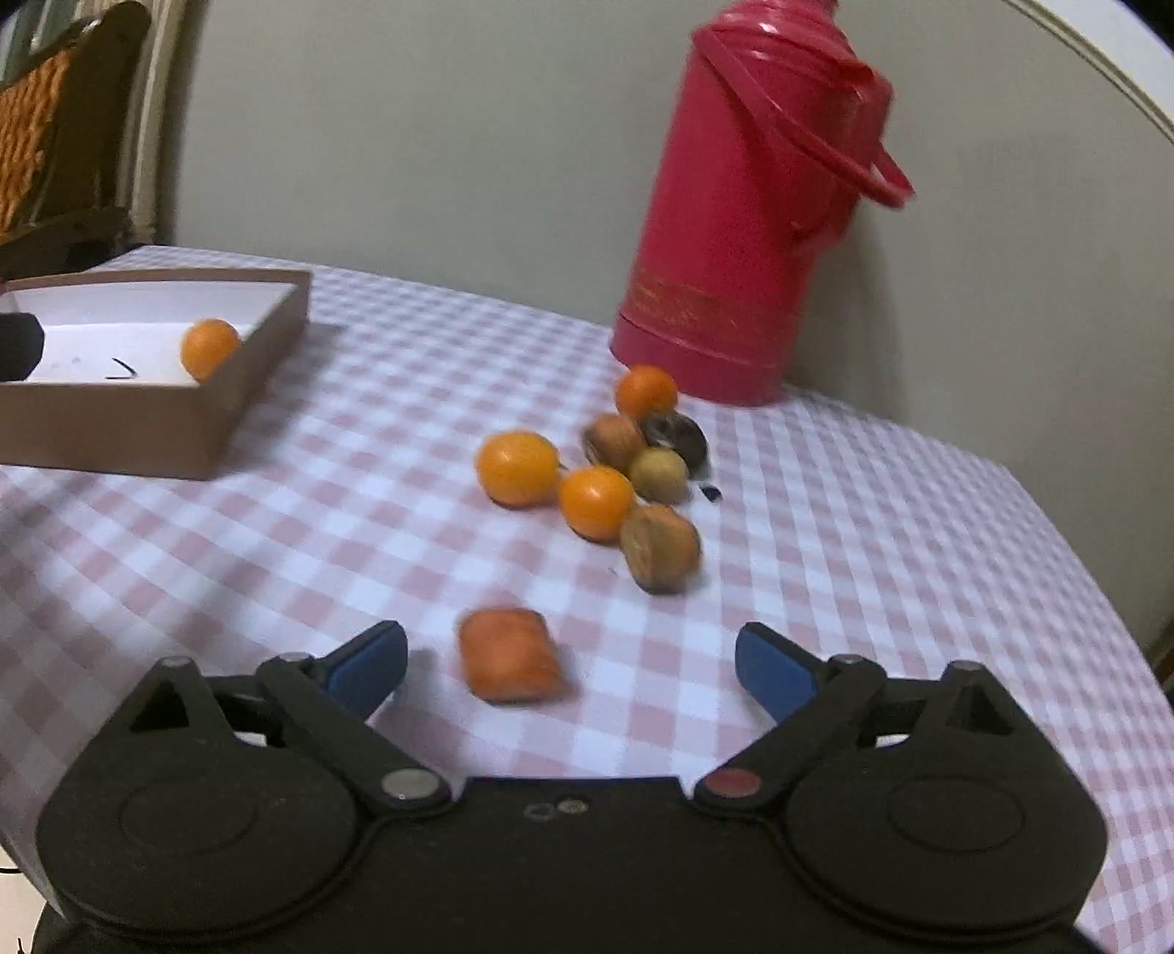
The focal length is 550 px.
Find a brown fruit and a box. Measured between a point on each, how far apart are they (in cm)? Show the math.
Brown fruit: pixel (658, 541), depth ~ 19.8 cm
Box: pixel (144, 439), depth ~ 18.3 cm
Offset in the image plane ~ 22.2 cm
Depth offset = 19.8 - 18.3 = 1.5 cm
Straight-line distance = sqrt(offset in the image plane**2 + depth offset**2) = sqrt(22.2**2 + 1.5**2) = 22.3 cm
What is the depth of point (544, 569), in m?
0.21
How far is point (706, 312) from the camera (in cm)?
37.7
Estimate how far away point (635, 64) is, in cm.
40.2
